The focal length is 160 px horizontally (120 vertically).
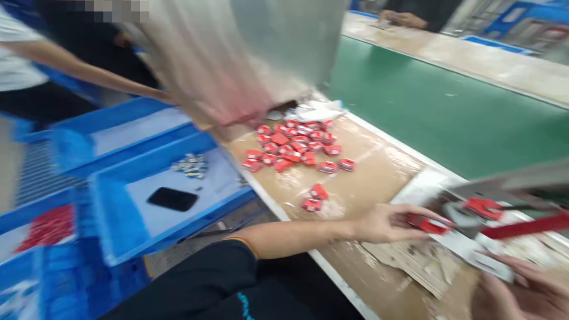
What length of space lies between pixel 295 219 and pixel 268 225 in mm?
78

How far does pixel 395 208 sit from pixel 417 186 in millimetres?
168

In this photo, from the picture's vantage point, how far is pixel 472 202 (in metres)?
0.241

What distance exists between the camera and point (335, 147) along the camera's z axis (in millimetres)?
405

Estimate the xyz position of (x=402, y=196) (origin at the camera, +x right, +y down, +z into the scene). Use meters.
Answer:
(0.270, 0.111, 0.328)

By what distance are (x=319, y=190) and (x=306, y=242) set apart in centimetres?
13.0

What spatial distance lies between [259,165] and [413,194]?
0.380m

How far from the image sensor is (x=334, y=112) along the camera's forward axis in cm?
48.8

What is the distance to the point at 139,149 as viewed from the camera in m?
0.673

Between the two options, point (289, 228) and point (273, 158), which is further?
point (273, 158)

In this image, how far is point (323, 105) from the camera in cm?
50.1

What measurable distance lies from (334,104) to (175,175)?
72.9 centimetres

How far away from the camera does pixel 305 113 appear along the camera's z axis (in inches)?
18.26

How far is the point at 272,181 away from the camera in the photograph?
0.415 meters

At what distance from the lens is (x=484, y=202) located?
0.765ft

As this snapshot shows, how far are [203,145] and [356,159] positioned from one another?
636 millimetres

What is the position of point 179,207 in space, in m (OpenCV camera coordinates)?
(-0.382, 0.232, 0.626)

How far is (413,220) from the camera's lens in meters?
0.231

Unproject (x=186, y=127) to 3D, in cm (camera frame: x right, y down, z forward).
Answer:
(-40.1, -17.7, 69.3)
